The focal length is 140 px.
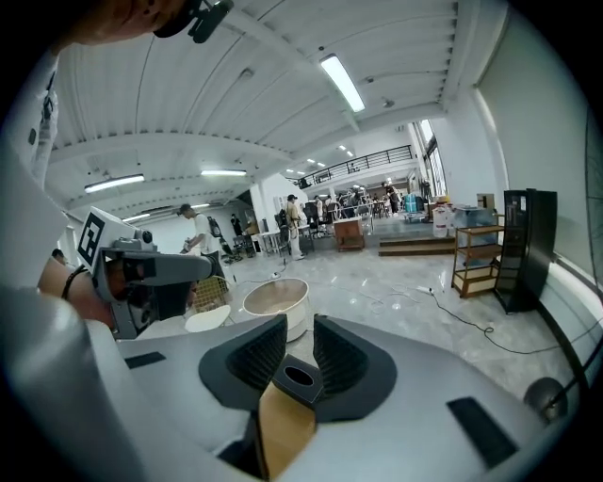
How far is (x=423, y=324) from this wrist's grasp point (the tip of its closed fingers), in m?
1.49

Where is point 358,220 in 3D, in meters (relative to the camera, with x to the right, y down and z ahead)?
(1.297, -0.527, 3.087)

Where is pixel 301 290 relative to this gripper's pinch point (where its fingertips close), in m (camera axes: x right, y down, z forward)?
(0.006, 0.410, 1.278)

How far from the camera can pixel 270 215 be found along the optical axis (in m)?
5.24

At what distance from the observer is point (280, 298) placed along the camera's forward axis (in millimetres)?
1510

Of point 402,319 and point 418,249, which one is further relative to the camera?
point 418,249

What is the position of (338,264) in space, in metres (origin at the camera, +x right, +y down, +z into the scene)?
(0.761, 0.408, 2.831)

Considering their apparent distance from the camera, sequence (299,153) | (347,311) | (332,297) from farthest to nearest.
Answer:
(299,153)
(332,297)
(347,311)

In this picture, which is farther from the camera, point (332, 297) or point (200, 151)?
point (200, 151)

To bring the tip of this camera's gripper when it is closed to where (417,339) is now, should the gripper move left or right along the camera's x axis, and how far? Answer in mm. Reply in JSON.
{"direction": "right", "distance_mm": 922}

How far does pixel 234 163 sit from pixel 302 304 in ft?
13.00

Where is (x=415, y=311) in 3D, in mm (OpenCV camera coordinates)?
(1115, 653, 1093)

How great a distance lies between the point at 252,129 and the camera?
2.20m

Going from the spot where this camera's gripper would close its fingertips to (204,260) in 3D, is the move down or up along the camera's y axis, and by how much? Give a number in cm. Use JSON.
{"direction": "up", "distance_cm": 3.5}

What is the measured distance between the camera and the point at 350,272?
7.670 ft

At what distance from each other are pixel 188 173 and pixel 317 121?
133.14 inches

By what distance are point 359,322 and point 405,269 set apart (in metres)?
1.31

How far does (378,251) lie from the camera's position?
2747 mm

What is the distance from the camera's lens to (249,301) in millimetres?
1261

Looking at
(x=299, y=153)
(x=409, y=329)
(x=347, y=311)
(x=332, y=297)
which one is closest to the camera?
(x=409, y=329)

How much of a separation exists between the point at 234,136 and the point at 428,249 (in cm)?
425.2

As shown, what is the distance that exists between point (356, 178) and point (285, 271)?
5579 millimetres

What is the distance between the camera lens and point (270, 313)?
1389 millimetres

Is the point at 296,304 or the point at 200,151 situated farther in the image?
the point at 200,151

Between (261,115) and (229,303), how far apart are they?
3174 millimetres

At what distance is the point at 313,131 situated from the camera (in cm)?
271.5

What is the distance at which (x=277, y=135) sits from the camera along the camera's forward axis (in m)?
2.62
